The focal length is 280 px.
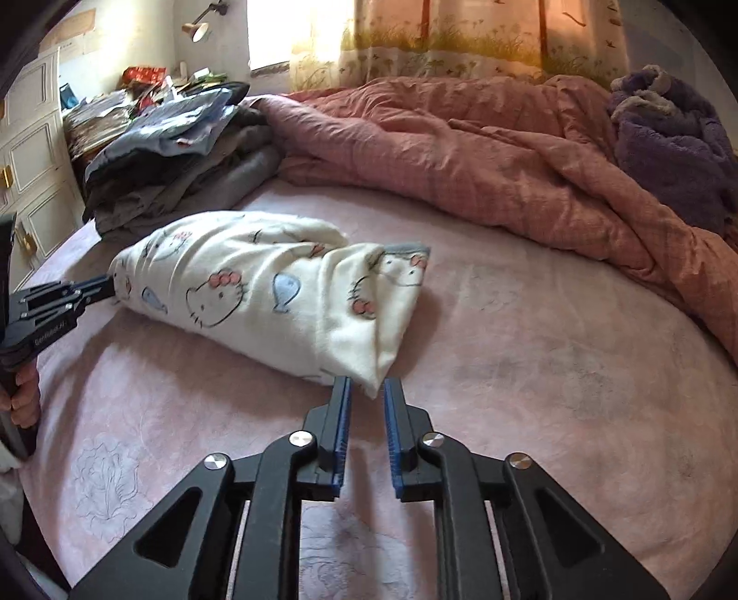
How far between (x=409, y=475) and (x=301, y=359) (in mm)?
89

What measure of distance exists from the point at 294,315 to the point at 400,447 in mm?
92

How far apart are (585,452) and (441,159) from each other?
320 mm

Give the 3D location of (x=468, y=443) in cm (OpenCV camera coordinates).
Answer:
(5.2, 6.8, 12.9)

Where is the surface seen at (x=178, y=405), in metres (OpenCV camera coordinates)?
(-0.121, 0.060, 0.143)

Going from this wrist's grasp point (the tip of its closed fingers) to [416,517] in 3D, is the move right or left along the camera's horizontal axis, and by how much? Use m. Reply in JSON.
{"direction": "right", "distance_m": 0.020}

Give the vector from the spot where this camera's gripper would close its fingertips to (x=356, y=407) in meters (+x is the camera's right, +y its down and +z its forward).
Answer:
(-0.008, 0.015, 0.017)

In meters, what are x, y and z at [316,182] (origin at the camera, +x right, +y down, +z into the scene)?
(-0.080, -0.196, 0.393)

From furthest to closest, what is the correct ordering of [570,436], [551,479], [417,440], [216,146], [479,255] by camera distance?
[216,146] → [479,255] → [570,436] → [417,440] → [551,479]

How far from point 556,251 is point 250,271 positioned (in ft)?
1.007

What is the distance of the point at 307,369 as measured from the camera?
0.142 meters

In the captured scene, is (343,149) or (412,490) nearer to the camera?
(412,490)

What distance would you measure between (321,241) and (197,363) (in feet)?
0.400

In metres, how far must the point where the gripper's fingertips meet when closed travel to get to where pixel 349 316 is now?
0.043

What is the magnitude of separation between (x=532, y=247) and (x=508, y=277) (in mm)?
78

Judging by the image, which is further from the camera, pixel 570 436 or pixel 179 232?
pixel 179 232

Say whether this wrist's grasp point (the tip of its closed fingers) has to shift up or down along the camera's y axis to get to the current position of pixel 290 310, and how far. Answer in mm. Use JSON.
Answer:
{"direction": "up", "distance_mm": 37}

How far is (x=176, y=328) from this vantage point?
7.45 inches

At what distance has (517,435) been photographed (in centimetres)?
12.8

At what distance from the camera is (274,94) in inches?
42.67

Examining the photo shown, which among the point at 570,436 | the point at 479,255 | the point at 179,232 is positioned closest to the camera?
the point at 570,436

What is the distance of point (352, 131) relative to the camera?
33.1cm

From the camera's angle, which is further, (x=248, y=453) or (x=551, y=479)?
(x=248, y=453)

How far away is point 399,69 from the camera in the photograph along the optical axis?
2.810ft

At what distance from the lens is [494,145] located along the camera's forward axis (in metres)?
0.309

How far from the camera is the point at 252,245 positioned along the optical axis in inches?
6.43

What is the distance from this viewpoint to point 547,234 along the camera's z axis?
0.853ft
